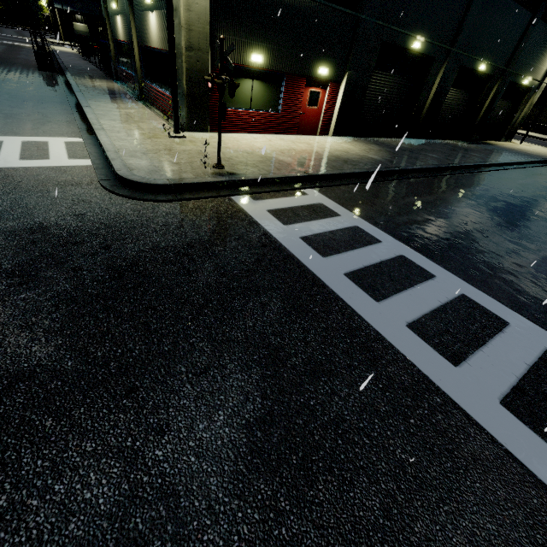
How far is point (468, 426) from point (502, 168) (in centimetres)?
1879

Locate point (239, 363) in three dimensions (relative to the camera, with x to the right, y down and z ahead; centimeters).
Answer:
(-41, 109, 331)

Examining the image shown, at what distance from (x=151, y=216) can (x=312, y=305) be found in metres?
3.91

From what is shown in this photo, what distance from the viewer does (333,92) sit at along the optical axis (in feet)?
45.3

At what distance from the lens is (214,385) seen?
3.05m

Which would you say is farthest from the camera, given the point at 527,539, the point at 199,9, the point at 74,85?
the point at 74,85

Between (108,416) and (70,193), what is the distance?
549cm

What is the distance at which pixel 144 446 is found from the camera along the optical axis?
8.16 feet

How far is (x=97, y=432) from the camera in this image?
252 centimetres

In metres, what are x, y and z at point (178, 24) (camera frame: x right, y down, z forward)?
(-3.24, -8.48, 9.30)

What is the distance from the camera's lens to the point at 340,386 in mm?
3262

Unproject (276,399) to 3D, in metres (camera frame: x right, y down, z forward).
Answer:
(0.03, 1.39, 3.02)

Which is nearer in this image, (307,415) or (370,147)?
(307,415)

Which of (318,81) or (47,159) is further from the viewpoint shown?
(318,81)

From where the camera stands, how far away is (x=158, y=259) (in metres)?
4.68

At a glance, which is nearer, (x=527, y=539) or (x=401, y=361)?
(x=527, y=539)

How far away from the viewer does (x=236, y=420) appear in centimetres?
278

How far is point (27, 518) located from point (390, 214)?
8.61 meters

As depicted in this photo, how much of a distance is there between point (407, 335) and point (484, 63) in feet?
80.7

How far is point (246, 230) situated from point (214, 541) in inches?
191

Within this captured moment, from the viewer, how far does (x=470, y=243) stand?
7117 mm

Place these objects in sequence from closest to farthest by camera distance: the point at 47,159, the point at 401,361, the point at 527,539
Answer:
the point at 527,539 < the point at 401,361 < the point at 47,159

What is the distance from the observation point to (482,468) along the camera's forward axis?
2764mm
